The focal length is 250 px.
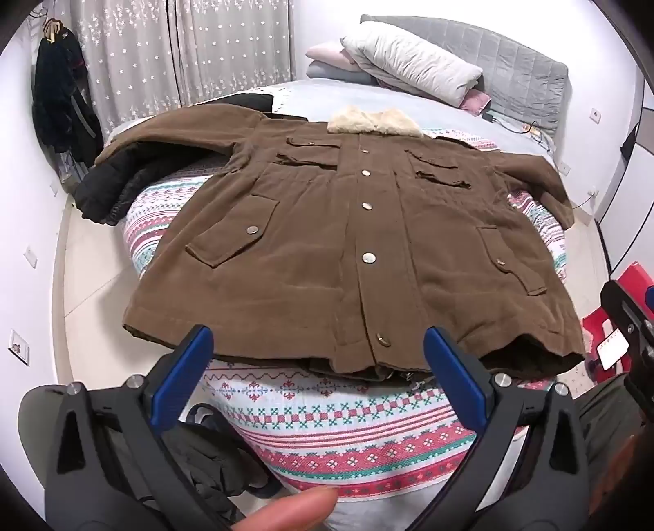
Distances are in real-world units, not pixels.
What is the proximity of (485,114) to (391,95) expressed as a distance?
58.1cm

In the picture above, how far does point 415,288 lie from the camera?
24.5cm

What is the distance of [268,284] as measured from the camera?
223 mm

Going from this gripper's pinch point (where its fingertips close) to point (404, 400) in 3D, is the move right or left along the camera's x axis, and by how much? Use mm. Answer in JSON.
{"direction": "right", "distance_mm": 68}

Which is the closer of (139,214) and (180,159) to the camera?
(139,214)

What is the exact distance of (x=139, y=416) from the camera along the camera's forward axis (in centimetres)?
4.8

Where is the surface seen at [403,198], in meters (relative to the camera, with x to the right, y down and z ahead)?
(0.133, -0.094, 0.371)

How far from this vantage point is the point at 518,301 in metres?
0.181

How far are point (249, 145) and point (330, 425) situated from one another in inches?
19.09

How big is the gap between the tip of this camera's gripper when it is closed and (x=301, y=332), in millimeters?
56

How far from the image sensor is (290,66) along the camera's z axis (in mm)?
2225

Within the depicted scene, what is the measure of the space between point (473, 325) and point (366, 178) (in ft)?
1.010

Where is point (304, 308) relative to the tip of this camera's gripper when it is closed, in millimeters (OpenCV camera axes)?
(-10, 5, 69)

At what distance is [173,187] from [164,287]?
0.271 m

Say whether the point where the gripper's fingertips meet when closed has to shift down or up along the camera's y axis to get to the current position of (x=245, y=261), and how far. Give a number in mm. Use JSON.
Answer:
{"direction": "up", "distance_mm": 32}

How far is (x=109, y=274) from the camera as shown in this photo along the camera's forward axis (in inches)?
31.12

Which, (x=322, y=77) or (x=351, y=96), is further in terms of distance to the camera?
(x=322, y=77)

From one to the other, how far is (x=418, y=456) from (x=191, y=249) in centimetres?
29.8

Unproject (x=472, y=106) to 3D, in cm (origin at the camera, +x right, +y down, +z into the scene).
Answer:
(92.6, -91.4, 110.4)

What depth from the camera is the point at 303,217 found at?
1.067ft

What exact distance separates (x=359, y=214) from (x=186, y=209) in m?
0.242

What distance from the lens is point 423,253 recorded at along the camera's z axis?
284mm

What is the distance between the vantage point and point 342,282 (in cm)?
24.7

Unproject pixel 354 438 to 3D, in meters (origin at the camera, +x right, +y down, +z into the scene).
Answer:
(0.026, 0.131, 0.149)

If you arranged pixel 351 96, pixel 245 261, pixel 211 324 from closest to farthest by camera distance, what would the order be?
pixel 211 324 < pixel 245 261 < pixel 351 96

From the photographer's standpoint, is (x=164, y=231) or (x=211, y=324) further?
(x=164, y=231)

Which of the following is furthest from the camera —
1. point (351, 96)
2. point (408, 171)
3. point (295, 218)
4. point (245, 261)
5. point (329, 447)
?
point (351, 96)
